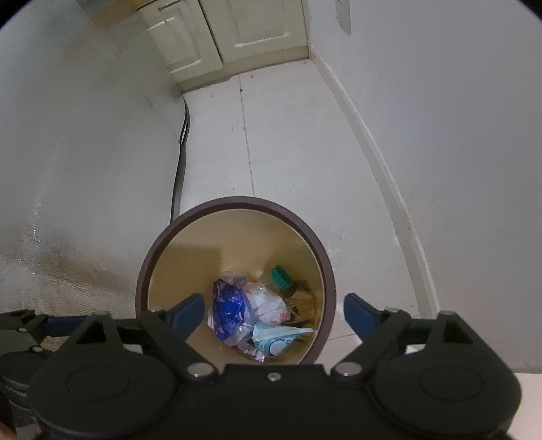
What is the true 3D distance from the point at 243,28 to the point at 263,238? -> Approx. 79.9 cm.
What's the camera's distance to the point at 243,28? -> Approx. 66.8 cm.
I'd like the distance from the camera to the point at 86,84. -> Approx. 30.9 cm.
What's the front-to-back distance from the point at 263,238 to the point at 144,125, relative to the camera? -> Approx. 13.5 cm.
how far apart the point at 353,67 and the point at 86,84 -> Approx. 59.2 cm.
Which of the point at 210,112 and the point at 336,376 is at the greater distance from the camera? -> The point at 210,112.
